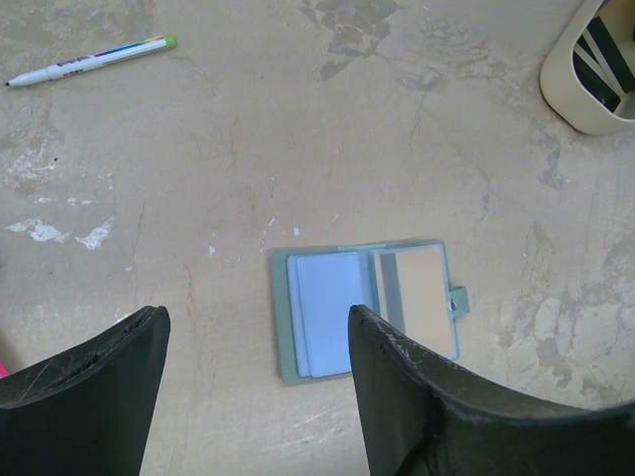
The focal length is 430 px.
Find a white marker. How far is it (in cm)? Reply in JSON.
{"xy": [90, 62], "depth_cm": 33.1}
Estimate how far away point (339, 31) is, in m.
0.390
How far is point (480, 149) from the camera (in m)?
0.407
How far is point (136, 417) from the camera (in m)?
0.113
